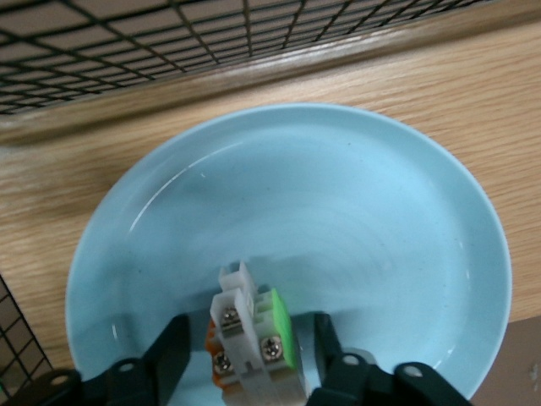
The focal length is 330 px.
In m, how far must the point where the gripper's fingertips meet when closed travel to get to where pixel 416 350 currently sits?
0.084

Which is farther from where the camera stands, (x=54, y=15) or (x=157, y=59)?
(x=157, y=59)

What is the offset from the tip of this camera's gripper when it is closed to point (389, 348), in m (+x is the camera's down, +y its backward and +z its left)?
(0.010, -0.002, -0.070)

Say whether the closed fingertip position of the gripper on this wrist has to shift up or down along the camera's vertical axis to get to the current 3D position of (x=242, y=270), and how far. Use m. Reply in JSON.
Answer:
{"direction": "up", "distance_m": 0.035}

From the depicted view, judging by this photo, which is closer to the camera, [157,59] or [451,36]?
[157,59]

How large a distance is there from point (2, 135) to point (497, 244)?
20.7 centimetres

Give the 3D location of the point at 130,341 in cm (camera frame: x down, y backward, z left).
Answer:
(6.2, -15.0, 6.6)

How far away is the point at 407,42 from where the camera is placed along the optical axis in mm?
127

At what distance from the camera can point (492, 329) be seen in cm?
14.9

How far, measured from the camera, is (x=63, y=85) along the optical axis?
10.5 centimetres

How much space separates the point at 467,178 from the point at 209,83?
0.109m

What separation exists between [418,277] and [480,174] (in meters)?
0.055

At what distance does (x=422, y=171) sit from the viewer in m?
0.136

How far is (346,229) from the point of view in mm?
147

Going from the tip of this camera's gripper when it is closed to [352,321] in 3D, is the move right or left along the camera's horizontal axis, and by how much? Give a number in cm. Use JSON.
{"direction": "right", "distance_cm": 5.0}

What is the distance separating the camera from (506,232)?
15.6 centimetres

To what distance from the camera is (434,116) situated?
137mm

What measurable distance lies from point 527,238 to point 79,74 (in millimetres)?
200

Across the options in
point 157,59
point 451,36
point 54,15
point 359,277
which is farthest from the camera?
point 359,277

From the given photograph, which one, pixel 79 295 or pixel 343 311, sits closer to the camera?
pixel 79 295

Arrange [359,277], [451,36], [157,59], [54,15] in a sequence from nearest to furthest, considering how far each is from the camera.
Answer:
[54,15], [157,59], [451,36], [359,277]

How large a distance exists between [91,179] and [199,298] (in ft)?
0.227

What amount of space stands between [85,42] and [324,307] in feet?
0.451

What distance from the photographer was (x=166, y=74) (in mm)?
123

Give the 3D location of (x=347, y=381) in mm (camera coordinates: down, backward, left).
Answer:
(54, -101, -23)

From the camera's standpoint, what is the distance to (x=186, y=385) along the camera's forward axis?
0.537 ft

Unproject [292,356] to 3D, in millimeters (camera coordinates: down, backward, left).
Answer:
(57, -125, -7)
